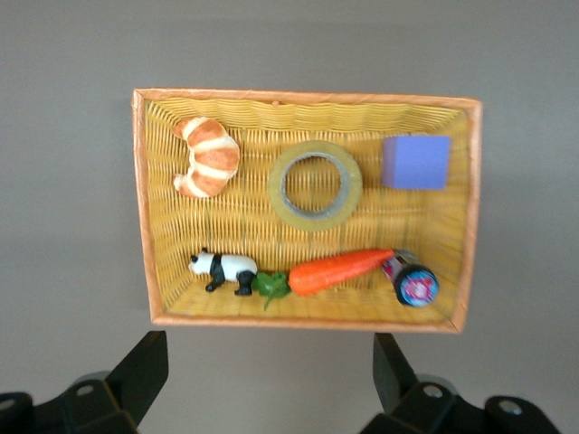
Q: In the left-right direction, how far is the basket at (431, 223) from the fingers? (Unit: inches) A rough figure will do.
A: right by 8 in
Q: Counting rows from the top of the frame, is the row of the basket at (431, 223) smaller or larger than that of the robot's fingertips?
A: smaller
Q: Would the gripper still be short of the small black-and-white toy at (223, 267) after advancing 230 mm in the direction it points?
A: yes
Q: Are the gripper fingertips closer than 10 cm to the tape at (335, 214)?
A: no
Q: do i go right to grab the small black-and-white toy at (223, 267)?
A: no
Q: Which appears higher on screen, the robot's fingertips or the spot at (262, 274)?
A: the spot at (262, 274)
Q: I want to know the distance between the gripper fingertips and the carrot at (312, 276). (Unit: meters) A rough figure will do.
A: 0.30 m
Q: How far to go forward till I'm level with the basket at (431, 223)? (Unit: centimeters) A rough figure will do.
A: 31 cm
